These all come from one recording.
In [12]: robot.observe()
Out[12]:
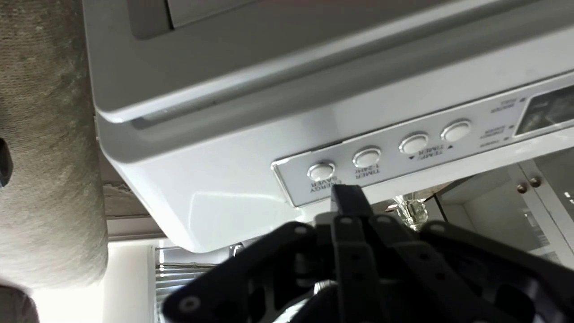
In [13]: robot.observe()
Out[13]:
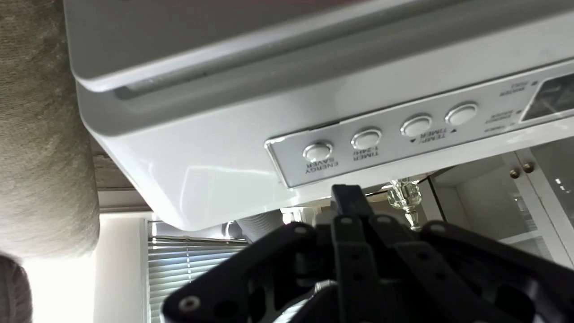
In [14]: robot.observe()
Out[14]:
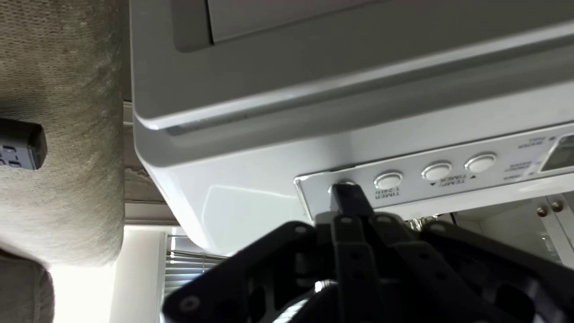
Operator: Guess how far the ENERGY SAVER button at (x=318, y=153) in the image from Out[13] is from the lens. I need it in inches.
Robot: 7 inches
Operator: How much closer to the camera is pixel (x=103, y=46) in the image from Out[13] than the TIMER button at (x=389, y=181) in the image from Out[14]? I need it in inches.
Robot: 2 inches
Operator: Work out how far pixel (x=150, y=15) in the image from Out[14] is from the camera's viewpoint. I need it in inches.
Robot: 6 inches
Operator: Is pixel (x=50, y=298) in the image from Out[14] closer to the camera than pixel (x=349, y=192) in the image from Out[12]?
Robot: no
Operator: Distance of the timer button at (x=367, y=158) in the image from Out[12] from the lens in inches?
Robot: 7 inches
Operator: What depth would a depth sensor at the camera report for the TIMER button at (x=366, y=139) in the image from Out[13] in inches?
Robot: 7 inches
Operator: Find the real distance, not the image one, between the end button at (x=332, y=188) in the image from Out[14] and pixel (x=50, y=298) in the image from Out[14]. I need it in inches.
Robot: 31 inches
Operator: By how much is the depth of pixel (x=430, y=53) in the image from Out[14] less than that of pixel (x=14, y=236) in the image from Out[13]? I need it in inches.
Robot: 16 inches
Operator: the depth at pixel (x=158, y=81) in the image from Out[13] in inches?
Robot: 5 inches
